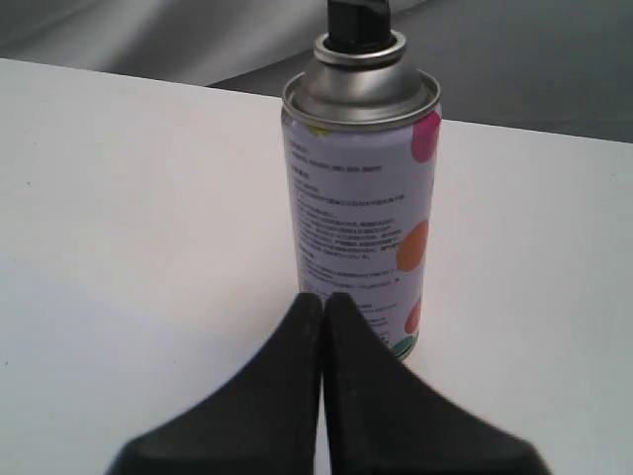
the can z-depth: 0.17 m.
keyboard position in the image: Not in the image.
